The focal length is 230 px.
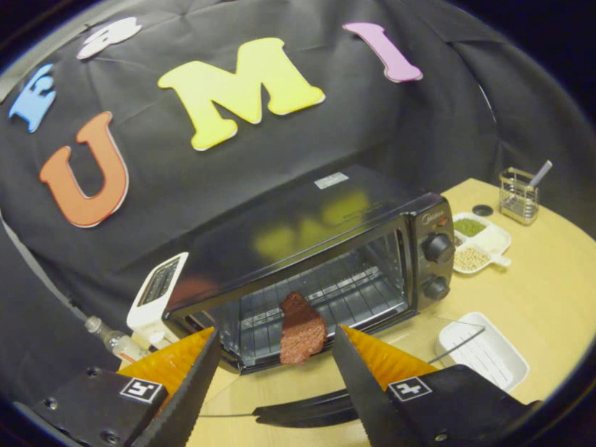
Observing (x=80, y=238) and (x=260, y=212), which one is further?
(x=80, y=238)

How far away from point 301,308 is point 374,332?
0.389 ft

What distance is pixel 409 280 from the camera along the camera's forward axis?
0.251 meters

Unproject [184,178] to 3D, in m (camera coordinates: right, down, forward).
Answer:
(-0.272, -0.130, 0.508)

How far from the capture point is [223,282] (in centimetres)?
21.4

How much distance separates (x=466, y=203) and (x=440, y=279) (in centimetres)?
41.9

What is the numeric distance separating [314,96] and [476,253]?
0.554 meters

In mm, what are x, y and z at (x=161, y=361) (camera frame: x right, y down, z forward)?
(-66, 77, 79)

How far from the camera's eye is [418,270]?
0.763ft

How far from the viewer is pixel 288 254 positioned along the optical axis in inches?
8.66

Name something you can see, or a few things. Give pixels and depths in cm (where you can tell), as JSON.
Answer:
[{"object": "white rectangular tray", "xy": [485, 353]}, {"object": "light wooden table", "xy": [539, 317]}, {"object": "wire utensil holder", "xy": [517, 194]}, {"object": "black toaster oven", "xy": [316, 266]}, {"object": "white toaster", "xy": [157, 295], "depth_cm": 29.8}, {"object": "small clear bottle", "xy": [111, 340]}]

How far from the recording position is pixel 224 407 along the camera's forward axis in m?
0.224

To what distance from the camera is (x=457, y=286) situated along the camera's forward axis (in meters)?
0.309

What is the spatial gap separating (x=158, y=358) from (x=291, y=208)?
0.281 metres

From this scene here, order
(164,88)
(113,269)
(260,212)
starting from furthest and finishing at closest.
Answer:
(113,269) > (164,88) > (260,212)

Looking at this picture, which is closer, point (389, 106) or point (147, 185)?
point (147, 185)

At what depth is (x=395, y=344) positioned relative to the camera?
26.4 centimetres

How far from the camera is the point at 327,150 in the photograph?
1.837 ft
